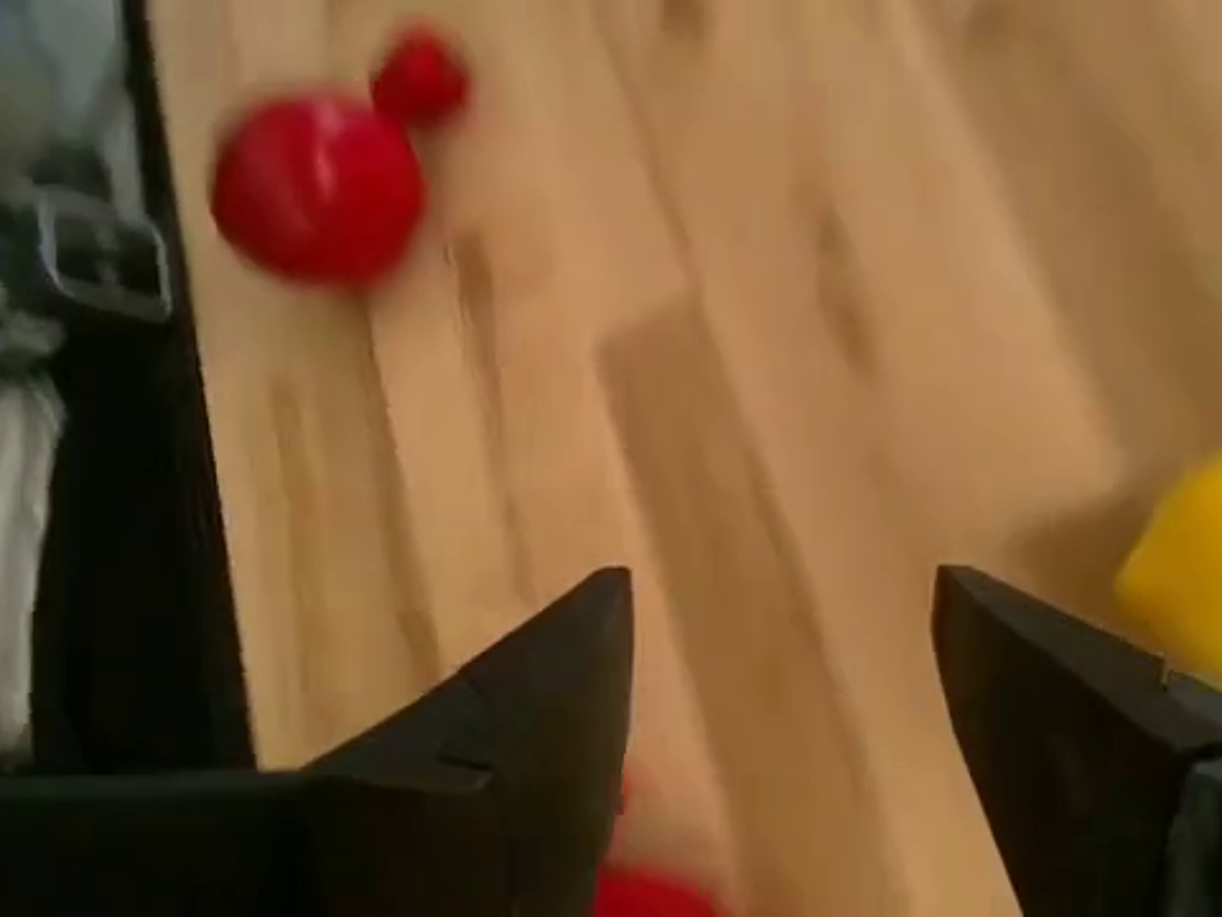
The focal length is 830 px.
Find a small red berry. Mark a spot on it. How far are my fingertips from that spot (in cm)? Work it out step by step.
Where the fingertips would meet: at (798, 603), depth: about 10.9 cm
Small red berry: at (418, 87), depth: about 29.1 cm
Ahead = object depth - fingertip depth = 29.1 - 10.9 = 18.2 cm
Right of the fingertips: about -11.6 cm
Down from the fingertips: about -15.1 cm
Distance = sqrt(ahead^2 + right^2 + down^2) = sqrt(18.2^2 + (-11.6)^2 + (-15.1)^2) = 26.3 cm
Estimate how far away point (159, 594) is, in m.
0.334
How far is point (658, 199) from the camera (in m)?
0.259
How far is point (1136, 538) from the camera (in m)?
0.199
